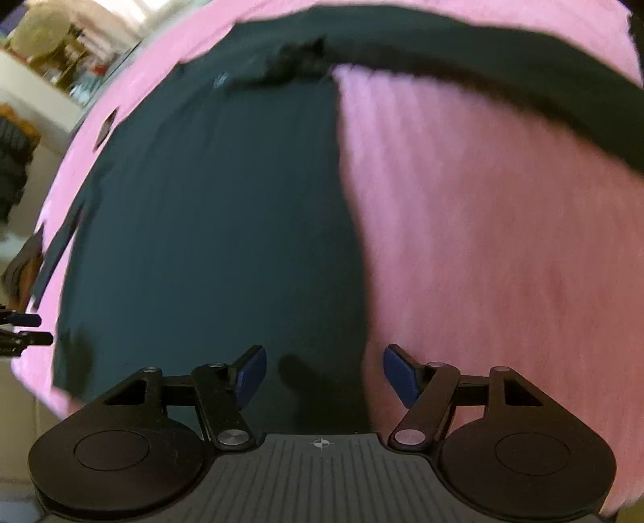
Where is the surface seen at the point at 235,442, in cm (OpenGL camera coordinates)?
(-1.8, -3.5, -5.3)

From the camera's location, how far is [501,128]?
0.497 feet

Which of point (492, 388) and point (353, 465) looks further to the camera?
point (492, 388)

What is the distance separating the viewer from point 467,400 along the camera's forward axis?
7.9 cm

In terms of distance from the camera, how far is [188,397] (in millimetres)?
79

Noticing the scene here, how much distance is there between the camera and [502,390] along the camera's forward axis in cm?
6.9

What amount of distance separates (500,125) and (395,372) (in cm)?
17.3

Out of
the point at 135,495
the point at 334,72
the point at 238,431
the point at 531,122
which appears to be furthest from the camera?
the point at 334,72

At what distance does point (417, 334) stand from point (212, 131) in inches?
10.74

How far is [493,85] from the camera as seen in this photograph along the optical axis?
158 mm

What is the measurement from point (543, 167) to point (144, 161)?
422 mm

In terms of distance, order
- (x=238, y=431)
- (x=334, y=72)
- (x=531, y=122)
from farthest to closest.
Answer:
(x=334, y=72) > (x=531, y=122) > (x=238, y=431)

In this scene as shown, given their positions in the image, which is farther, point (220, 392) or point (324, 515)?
point (220, 392)

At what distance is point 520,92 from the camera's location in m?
0.15

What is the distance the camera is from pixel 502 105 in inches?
6.05

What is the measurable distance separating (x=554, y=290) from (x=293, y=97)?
0.837 ft

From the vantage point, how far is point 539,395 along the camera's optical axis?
64mm

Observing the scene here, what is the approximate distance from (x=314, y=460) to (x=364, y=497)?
0.044ft

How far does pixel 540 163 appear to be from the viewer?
0.14m

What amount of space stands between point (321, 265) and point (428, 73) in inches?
7.19

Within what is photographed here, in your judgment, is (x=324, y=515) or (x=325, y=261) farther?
(x=325, y=261)

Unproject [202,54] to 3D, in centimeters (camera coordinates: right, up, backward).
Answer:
(-21.4, 40.8, -39.4)

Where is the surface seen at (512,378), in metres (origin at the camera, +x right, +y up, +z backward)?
(0.061, -0.032, -0.075)
